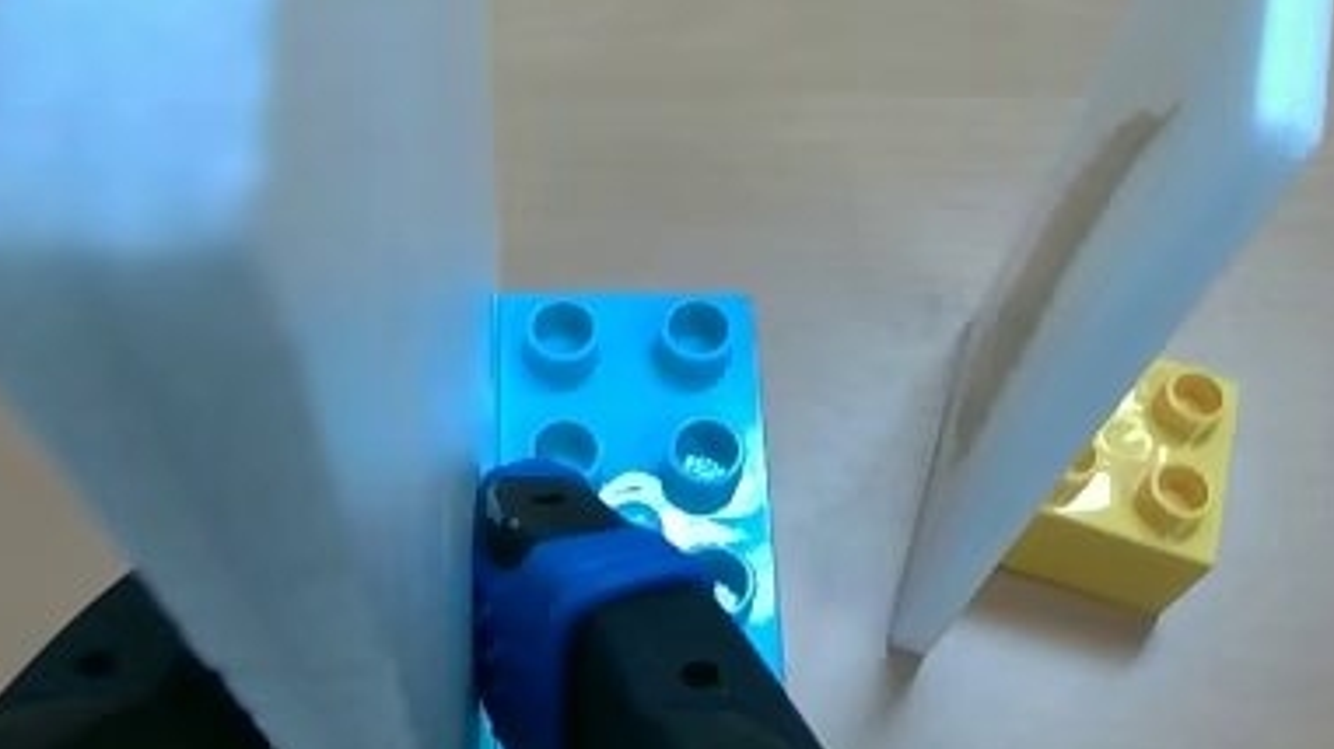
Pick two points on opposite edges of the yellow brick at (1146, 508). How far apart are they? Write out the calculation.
Real span ≈ 3.8 cm
Endpoints: (1082, 597), (1233, 391)
Span in pixels = sqrt((1233 - 1082)^2 + (597 - 391)^2) = 255 px
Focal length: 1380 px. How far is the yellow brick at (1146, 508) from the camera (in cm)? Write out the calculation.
Distance from the camera = focal length * real span / span in pixels = 1380 * 3.8 / 255 = 20.6 cm
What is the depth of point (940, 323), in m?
0.24
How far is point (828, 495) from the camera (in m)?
0.23
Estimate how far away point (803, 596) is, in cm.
21.8
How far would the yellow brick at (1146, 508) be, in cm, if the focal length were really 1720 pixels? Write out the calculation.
Distance from the camera = focal length * real span / span in pixels = 1720 * 3.8 / 255 = 25.6 cm
